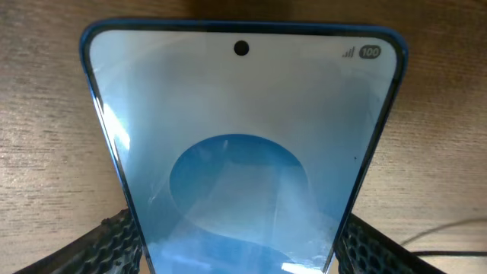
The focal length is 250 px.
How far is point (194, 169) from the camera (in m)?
0.070
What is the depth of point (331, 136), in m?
0.064
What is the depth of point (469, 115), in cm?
12.7
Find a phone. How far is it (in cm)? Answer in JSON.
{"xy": [242, 105], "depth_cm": 5.9}
